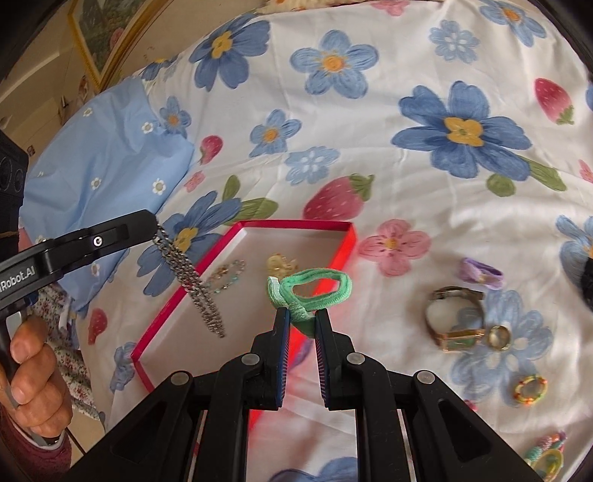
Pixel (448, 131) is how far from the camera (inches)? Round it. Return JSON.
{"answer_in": 13}
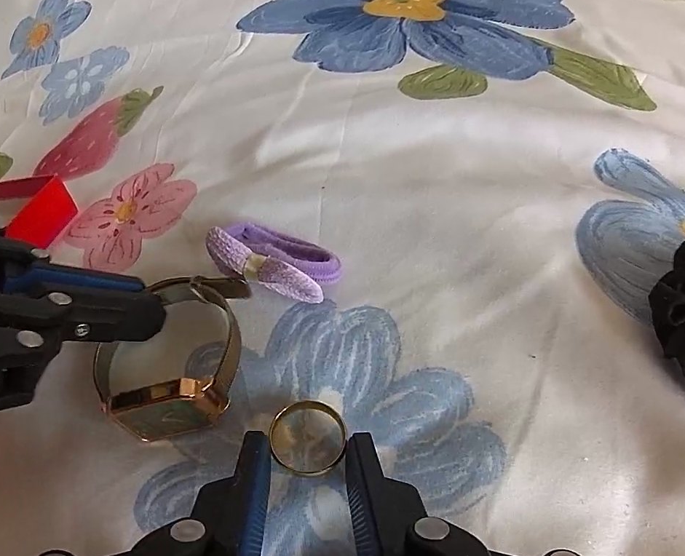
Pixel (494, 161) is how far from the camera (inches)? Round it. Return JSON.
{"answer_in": 8}
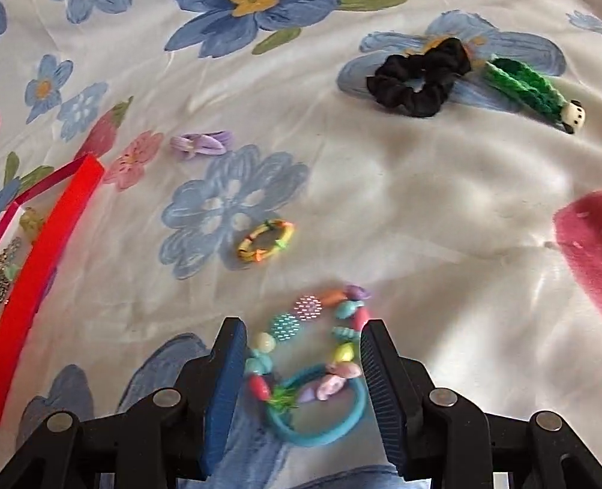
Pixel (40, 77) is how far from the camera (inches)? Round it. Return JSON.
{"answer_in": 20}
